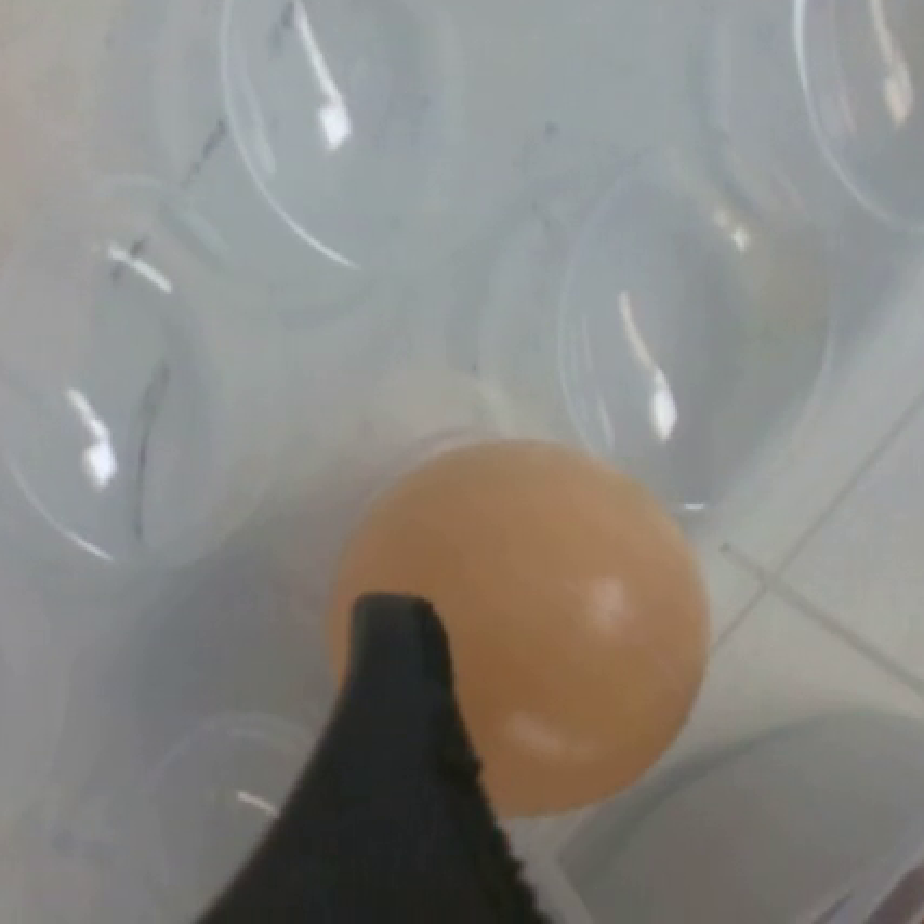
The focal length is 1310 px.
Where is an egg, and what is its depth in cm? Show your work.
Location: (559, 576)
Edge pixels: (387, 491), (672, 737)
Size in pixels = √((672 − 387)² + (737 − 491)²) = 376 px
True size ≈ 4.0 cm
Depth = focal length × true size ÷ size in pixels = 1310 × 4.0 ÷ 376 = 13.9 cm
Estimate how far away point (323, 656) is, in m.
0.174
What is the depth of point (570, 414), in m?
0.171
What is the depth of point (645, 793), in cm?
18.4
